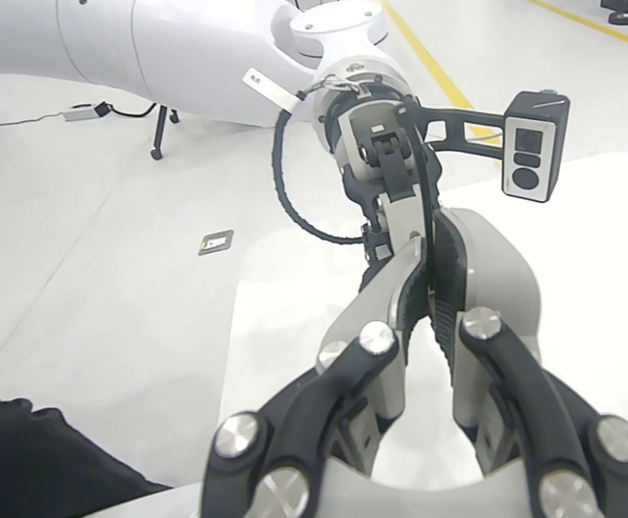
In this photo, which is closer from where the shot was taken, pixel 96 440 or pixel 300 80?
pixel 300 80

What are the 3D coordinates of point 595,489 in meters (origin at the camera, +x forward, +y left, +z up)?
(0.056, -0.047, -0.040)

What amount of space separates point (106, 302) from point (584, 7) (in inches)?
158.12

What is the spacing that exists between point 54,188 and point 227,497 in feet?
9.157

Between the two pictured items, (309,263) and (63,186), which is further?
(63,186)

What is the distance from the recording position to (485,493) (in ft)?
0.192

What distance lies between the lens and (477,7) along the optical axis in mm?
3307

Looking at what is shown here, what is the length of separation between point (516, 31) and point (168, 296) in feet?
10.237

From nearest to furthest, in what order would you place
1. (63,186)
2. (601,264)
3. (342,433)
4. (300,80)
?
(342,433)
(300,80)
(601,264)
(63,186)

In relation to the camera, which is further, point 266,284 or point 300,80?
point 266,284

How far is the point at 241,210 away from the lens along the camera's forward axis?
6.260 feet

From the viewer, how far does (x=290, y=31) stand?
296mm

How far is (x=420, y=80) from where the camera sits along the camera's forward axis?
7.745ft

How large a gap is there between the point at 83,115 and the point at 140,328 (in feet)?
7.830

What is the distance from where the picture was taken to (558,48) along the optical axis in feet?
7.520

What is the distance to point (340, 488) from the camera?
6.6 centimetres

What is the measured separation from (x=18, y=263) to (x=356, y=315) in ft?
7.464

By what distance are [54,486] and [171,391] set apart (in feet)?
1.929

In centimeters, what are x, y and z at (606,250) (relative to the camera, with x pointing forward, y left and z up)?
(35.7, -32.8, 0.8)

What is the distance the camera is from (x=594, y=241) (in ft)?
1.215

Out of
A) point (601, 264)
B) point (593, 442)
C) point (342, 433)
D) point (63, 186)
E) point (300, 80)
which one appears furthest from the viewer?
point (63, 186)

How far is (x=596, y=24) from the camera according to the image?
7.879 feet

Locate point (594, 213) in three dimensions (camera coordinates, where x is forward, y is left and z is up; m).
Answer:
(0.400, -0.351, 0.056)
